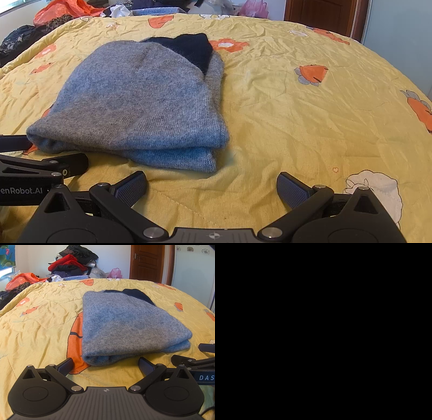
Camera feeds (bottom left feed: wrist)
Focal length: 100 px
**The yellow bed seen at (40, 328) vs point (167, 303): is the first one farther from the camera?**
no

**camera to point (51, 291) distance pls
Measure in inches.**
around 17.1 in

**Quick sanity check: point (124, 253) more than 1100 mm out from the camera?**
yes

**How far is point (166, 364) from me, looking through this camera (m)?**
around 0.134 m

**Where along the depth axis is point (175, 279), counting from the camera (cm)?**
around 101.0 cm

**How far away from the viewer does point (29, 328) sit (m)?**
around 0.199 m

